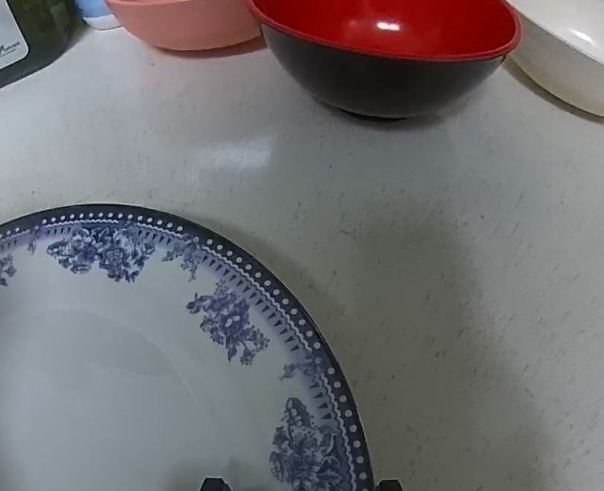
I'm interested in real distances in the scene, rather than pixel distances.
Q1. How far is the point at (309, 206) located from the point at (312, 336)? Tell me briefly.
A1. Around 7.9 cm, point to point.

Q2. Depth to the point at (312, 336), please. Tell me briefly.
A2. About 12.6 cm from the camera.

Q3. how far between the point at (354, 138) and the point at (547, 187)
Tell me briefly.
A3. 9.5 cm or so.

Q4. Is it the case that the point at (33, 22) is closer to the camera than the point at (547, 187)? Answer yes or no.
A4. no

